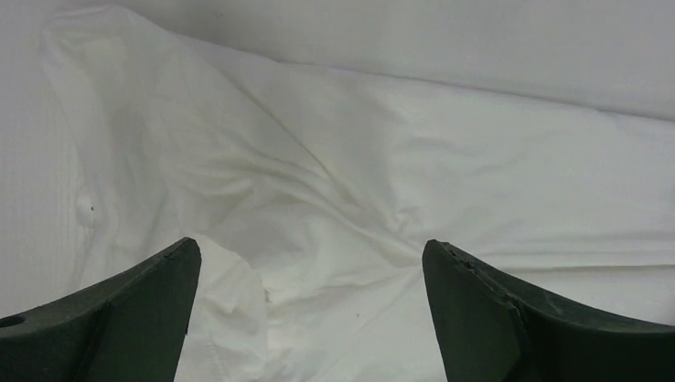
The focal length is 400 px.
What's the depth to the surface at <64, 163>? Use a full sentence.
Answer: The depth of the surface at <64, 163> is 0.216 meters.
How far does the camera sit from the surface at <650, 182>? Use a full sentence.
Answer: The surface at <650, 182> is at a depth of 0.286 meters.
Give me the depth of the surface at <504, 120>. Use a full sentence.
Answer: The range from the camera to the surface at <504, 120> is 0.254 meters.
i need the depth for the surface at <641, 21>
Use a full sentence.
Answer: Along the camera's viewing axis, the surface at <641, 21> is 0.255 meters out.
